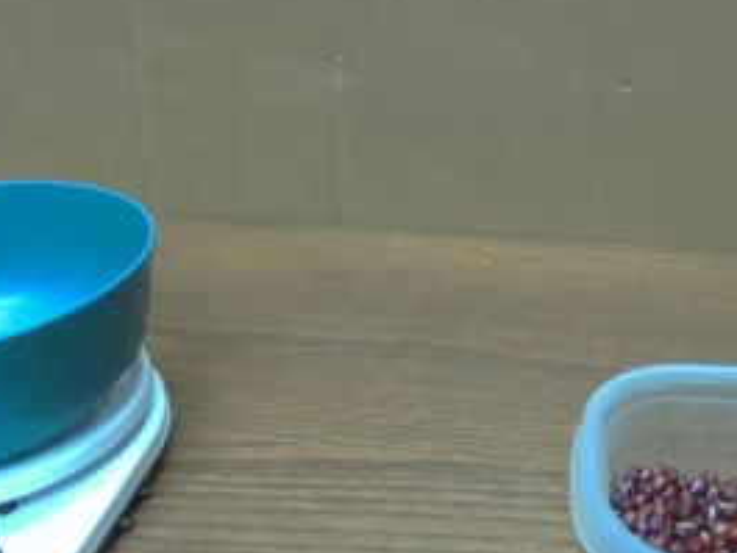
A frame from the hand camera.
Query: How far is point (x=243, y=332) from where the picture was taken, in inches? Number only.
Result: 20.7
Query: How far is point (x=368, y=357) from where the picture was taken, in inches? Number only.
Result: 19.5
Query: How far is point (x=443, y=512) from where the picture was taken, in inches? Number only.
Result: 15.0
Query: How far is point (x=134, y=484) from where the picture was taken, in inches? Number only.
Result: 15.1
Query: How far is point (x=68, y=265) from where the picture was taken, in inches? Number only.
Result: 17.7
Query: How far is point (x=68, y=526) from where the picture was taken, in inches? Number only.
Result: 13.9
